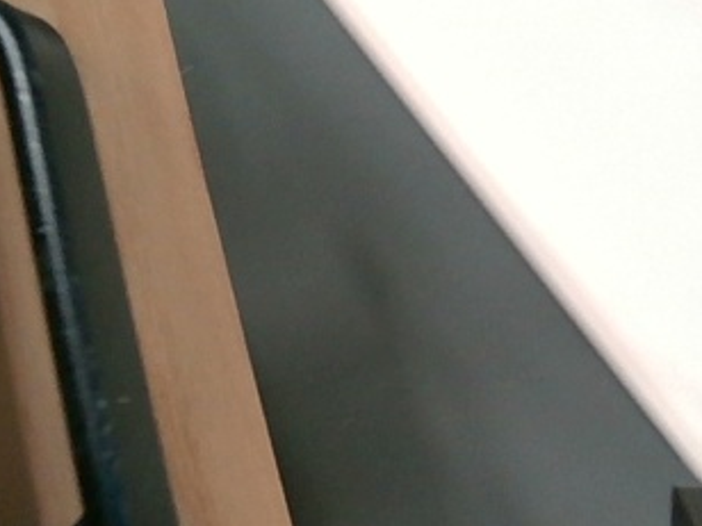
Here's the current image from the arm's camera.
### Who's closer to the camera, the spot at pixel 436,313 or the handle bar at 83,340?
the handle bar at 83,340

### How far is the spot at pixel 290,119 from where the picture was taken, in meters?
0.433m

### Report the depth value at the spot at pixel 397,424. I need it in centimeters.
40.6cm

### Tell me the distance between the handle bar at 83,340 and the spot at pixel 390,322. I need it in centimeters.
28.1cm

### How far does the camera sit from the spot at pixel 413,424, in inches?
15.9in

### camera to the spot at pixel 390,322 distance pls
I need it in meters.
0.409m

